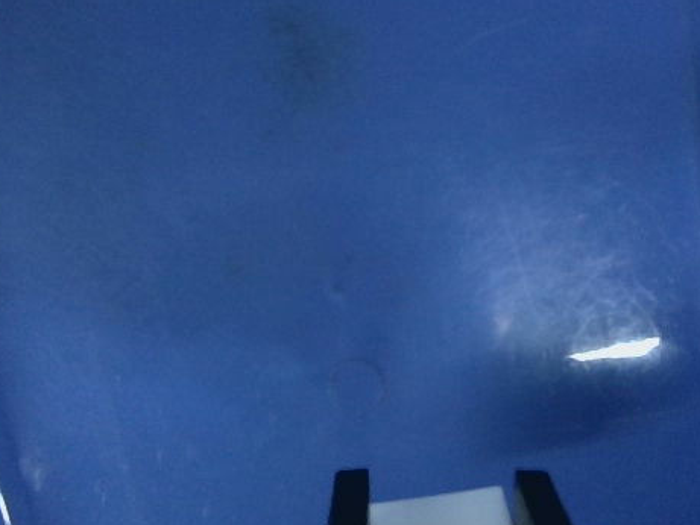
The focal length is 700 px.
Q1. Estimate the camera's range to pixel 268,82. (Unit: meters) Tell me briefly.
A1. The distance from the camera to pixel 268,82 is 0.188 meters.

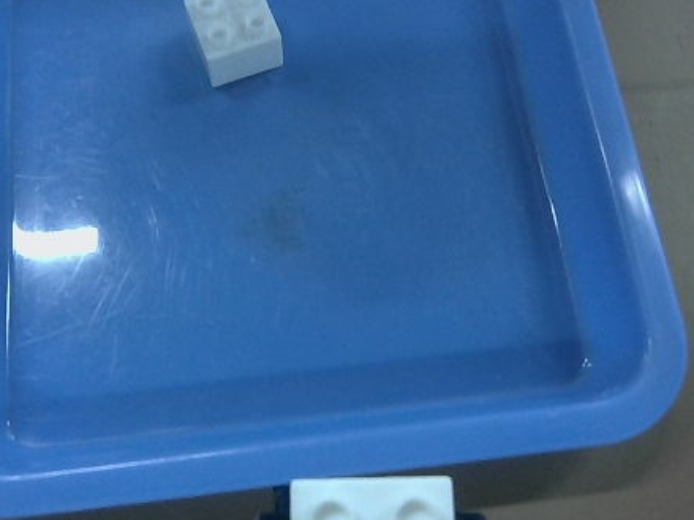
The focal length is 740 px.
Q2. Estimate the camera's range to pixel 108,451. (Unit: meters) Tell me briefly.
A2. The distance from the camera to pixel 108,451 is 0.252 meters.

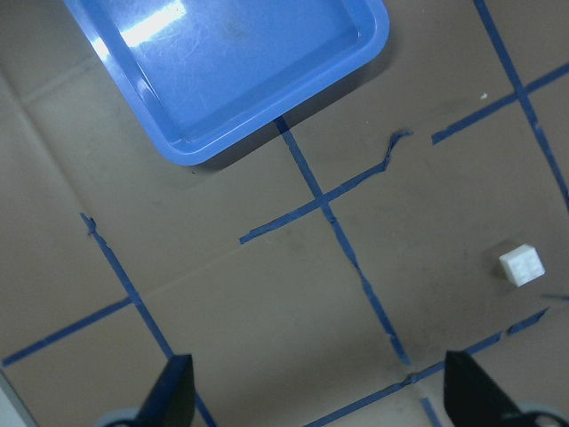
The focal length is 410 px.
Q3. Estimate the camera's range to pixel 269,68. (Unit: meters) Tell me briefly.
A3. The distance from the camera to pixel 269,68 is 0.435 meters.

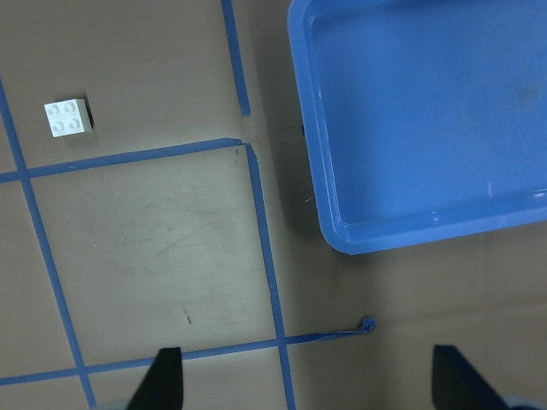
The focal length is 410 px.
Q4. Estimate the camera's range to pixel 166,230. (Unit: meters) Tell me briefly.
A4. The distance from the camera to pixel 166,230 is 0.451 meters.

